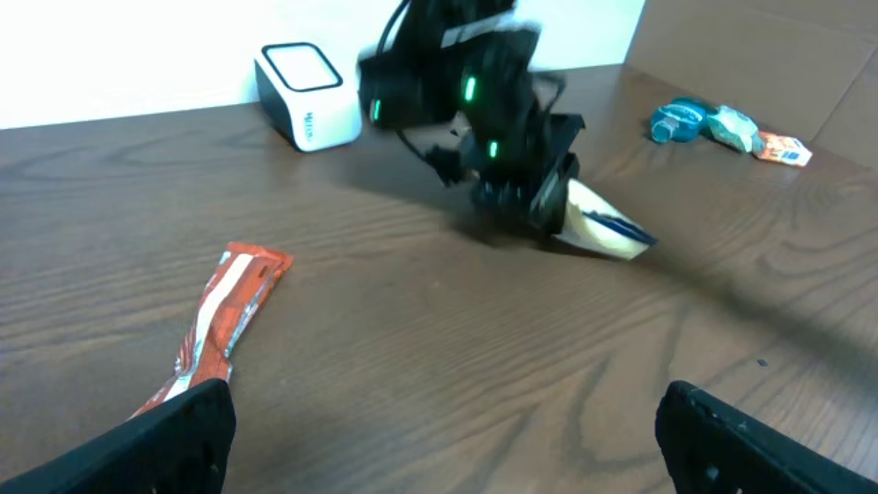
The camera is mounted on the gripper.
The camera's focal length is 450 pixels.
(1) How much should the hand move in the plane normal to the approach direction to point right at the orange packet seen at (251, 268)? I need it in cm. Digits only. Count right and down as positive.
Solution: [-15.2, 9.9]
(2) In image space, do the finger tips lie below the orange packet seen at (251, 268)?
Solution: yes
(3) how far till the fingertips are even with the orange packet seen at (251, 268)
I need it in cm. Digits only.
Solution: 24.1
